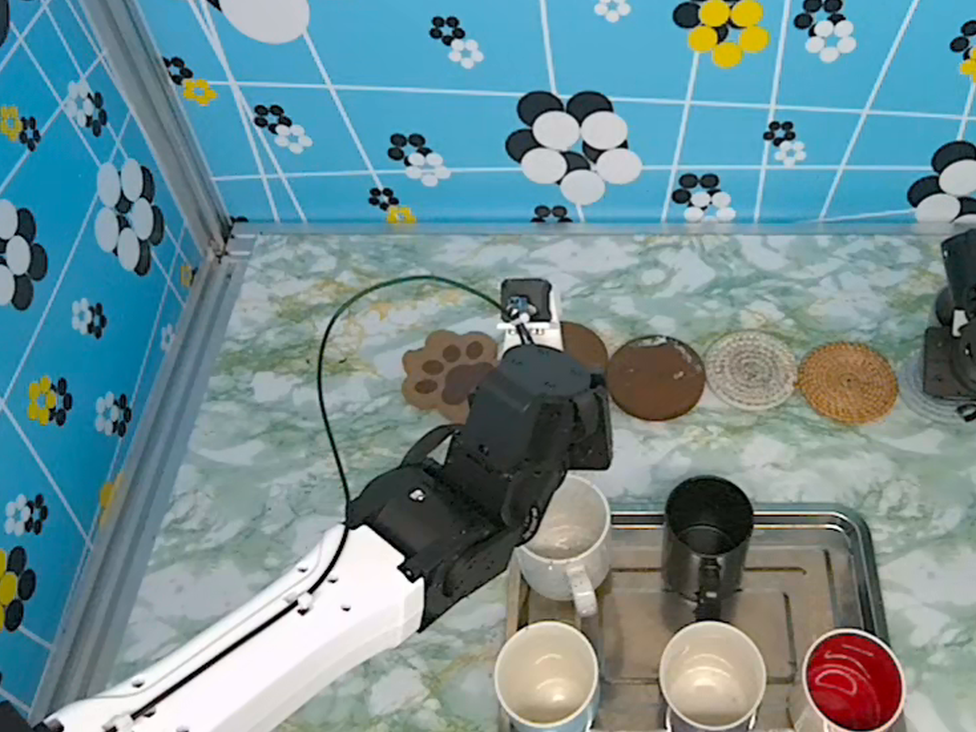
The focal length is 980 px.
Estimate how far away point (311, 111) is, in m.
1.14
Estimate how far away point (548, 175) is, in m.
1.21
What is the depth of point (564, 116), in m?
1.15
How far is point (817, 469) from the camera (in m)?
1.01
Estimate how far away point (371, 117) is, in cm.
114.3
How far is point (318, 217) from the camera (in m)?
1.26
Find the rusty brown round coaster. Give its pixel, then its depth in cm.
(656, 375), 108.9 cm
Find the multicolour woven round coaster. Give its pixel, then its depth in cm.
(747, 371), 108.5 cm
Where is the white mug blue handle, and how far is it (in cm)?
(547, 676), 86.1 cm
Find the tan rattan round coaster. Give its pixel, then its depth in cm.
(846, 382), 108.0 cm
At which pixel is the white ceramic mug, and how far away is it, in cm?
(575, 538), 95.0 cm
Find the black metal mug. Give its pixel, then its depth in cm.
(709, 521), 91.8 cm
